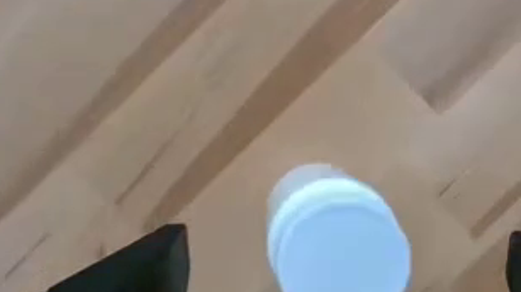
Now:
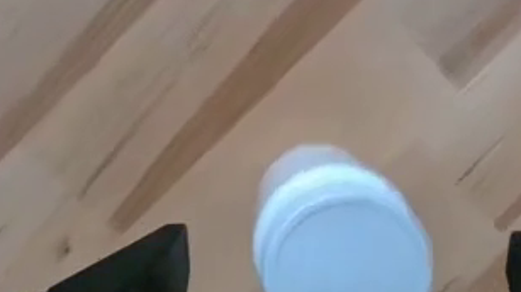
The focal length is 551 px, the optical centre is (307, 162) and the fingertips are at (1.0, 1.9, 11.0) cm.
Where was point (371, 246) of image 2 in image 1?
[362, 241]
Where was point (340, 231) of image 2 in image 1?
[337, 230]
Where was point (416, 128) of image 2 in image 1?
[401, 149]
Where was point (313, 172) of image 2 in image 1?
[314, 185]
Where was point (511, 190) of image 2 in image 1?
[483, 204]
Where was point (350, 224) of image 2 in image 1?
[347, 224]
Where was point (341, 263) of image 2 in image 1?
[338, 256]
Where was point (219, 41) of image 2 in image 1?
[231, 80]
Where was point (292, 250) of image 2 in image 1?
[300, 247]
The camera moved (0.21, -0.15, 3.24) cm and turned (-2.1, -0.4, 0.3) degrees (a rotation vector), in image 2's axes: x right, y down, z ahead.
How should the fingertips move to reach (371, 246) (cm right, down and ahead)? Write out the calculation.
Same point in image 1: (362, 241)
Lens distortion: small
Corrected for the turn = (362, 241) rotated by (2.1, 0.4, -0.3) degrees = (366, 220)
Parallax in y = 220 − 246 = -26 px
Pixels from centre = 220 − 162 = 58 px
Depth = (focal length × move down − pixels from centre × move ahead) ÷ parallax = (551 × (-0.15) − 58 × 3.24) ÷ (-26) = (-82.65 − 187.92) ÷ (-26) = -270.57 ÷ (-26) = 10.4 cm
Right of the camera = (x − centre x) × depth ÷ focal length = (371 − 307) × 10.4 ÷ 551 = 1.2 cm
Down from the camera = (y − centre y) × depth ÷ focal length = (246 − 162) × 10.4 ÷ 551 = 1.6 cm
From the fingertips = (right, down, depth) − fingertips = (1.2, 1.6, 10.4) − (1.0, 1.9, 11.0) = (0.2, -0.3, -0.6) cm
Between the fingers? yes
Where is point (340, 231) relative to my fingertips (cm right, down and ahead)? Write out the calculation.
Same point in image 1: (337, 230)
Lens distortion: small
Corrected for the turn = (337, 230) rotated by (2.1, 0.4, -0.3) degrees = (341, 209)
Parallax in y = 209 − 231 = -22 px
Pixels from centre = 209 − 162 = 47 px
Depth = (focal length × move down − pixels from centre × move ahead) ÷ parallax = (551 × (-0.15) − 47 × 3.24) ÷ (-22) = (-82.65 − 152.28) ÷ (-22) = -234.93 ÷ (-22) = 10.7 cm
Right of the camera = (x − centre x) × depth ÷ focal length = (340 − 307) × 10.7 ÷ 551 = 0.6 cm
Down from the camera = (y − centre y) × depth ÷ focal length = (231 − 162) × 10.7 ÷ 551 = 1.3 cm
From the fingertips = (right, down, depth) − fingertips = (0.6, 1.3, 10.7) − (1.0, 1.9, 11.0) = (-0.4, -0.6, -0.3) cm
Between the fingers? yes
